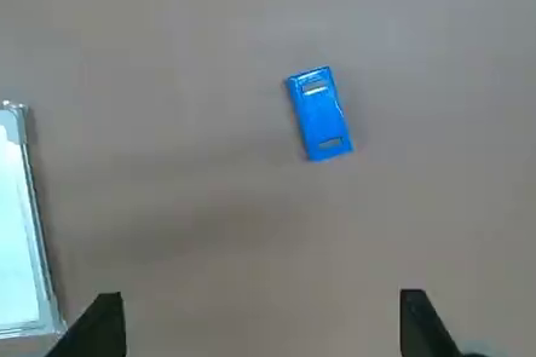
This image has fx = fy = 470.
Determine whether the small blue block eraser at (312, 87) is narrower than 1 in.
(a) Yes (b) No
(b) No
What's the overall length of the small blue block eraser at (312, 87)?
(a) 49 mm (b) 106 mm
(b) 106 mm
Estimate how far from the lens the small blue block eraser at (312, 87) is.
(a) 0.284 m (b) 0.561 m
(b) 0.561 m
